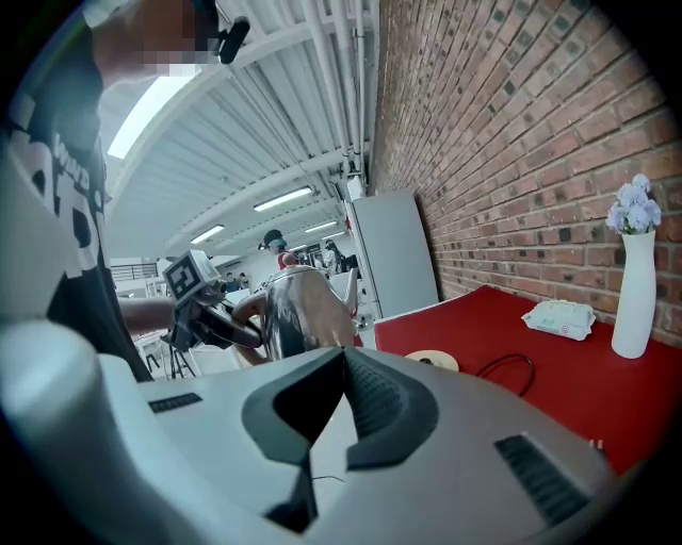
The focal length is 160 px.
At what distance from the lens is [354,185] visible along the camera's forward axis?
1349 mm

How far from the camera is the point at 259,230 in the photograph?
3.77 m

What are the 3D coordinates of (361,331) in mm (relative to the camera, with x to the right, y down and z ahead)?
(265, 884, 2187)

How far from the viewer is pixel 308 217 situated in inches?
152.06

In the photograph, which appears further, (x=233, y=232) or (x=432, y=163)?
(x=233, y=232)

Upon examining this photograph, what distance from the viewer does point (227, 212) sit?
2.89 meters

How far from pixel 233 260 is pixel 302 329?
460.1cm

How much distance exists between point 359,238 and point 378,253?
191 mm

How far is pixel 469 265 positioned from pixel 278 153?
282.5cm

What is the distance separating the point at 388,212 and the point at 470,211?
634 millimetres

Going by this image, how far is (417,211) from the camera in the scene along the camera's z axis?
118.2cm

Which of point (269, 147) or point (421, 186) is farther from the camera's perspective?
point (269, 147)

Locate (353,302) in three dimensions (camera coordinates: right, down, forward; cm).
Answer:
(1.7, 5.7, 27.0)

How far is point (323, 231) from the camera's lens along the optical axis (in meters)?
3.94

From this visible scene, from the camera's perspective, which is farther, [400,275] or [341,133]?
[341,133]

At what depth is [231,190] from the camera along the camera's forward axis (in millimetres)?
2530

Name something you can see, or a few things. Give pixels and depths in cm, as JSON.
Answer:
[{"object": "kettle", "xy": [305, 309], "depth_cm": 22.5}]

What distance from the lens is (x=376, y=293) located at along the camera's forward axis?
1263 mm
